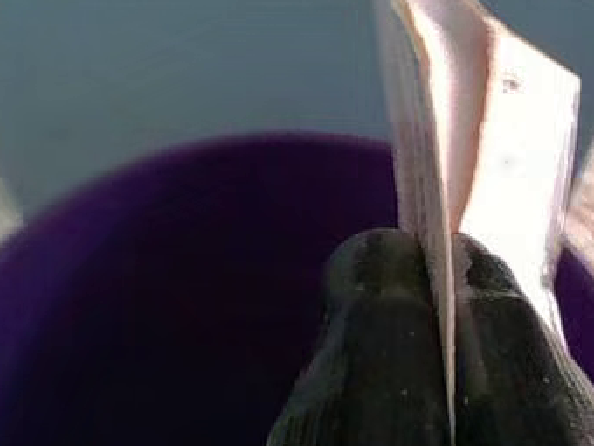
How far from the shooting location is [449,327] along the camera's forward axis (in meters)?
0.07

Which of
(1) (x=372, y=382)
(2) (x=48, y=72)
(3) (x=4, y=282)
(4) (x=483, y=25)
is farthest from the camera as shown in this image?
(2) (x=48, y=72)

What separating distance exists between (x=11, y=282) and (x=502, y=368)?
27.9 centimetres

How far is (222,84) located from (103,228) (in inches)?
4.13

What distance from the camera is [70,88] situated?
0.39 metres

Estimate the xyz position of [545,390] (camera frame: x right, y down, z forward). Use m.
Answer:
(0.022, 0.015, 0.062)

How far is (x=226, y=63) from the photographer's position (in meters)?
0.38

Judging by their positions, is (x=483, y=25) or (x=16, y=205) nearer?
(x=483, y=25)

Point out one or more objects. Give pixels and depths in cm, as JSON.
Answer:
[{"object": "packet", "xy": [472, 102], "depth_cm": 13.3}]

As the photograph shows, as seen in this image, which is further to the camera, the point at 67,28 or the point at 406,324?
the point at 67,28

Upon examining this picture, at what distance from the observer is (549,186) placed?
0.15 meters

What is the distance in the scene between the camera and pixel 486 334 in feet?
0.22

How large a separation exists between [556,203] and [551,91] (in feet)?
0.08

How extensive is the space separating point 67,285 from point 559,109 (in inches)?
9.83

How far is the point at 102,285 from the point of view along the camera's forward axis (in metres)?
0.35

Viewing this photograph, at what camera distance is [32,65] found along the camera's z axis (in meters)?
0.38

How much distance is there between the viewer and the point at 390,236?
0.278 feet

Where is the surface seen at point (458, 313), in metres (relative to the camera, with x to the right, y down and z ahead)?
(0.016, 0.009, 0.071)
